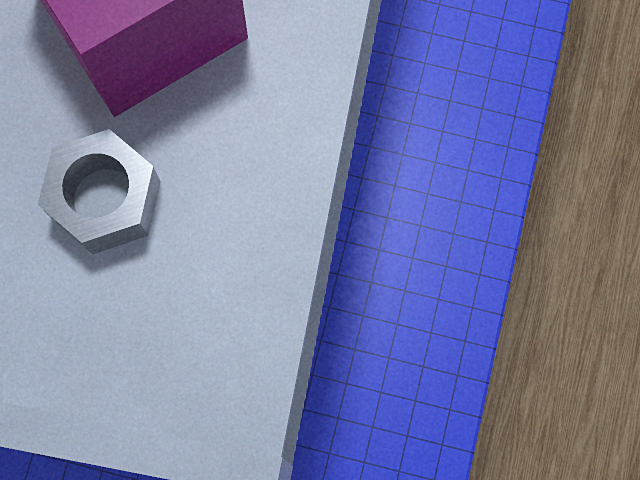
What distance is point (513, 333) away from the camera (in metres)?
1.358

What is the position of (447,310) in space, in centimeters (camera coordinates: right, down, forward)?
(7.4, 4.1, 61.4)

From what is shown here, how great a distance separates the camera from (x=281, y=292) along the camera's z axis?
1.316ft

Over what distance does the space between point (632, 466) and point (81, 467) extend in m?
0.912

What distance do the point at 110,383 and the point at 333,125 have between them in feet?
0.431

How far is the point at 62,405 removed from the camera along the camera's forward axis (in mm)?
391

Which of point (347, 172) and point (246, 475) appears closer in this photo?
point (246, 475)

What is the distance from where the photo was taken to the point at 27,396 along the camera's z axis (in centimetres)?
39.2

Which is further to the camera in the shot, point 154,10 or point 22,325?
point 22,325

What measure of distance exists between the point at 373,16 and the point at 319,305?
0.591 feet

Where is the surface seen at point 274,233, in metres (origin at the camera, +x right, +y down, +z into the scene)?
(-0.018, -0.003, 0.406)

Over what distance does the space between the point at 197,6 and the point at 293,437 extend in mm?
284

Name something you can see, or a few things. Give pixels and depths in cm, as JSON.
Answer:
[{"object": "nut", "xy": [87, 162], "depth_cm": 39.9}]

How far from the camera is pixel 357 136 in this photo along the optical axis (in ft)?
2.091

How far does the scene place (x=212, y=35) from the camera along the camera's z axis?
1.320 feet

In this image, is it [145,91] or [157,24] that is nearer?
[157,24]

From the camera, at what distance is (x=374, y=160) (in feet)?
2.080

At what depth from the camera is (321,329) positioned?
24.04 inches
